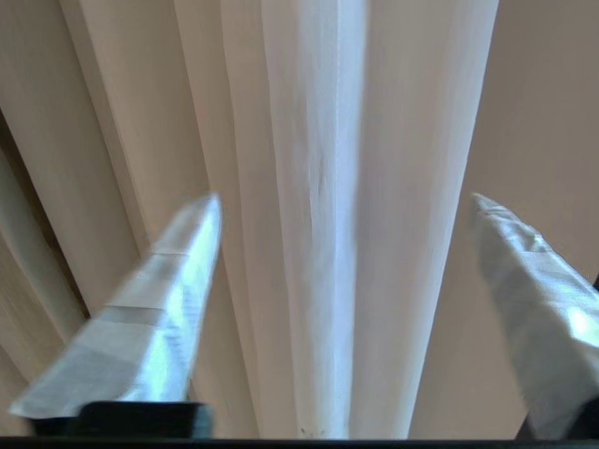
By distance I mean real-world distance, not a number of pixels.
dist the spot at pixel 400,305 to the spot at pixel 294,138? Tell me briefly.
Straight line: 7.2 inches.
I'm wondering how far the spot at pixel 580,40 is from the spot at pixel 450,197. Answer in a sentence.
I'd say 5.7 inches.
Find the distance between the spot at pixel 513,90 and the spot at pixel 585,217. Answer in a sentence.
I'd say 5.7 inches.
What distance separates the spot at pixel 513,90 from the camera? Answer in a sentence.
It's about 12.2 inches away.
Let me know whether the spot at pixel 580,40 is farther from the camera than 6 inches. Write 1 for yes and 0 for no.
1
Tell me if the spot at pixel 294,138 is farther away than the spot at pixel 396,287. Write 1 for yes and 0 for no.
0
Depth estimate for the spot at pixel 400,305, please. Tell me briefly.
Roughly 14.3 inches.
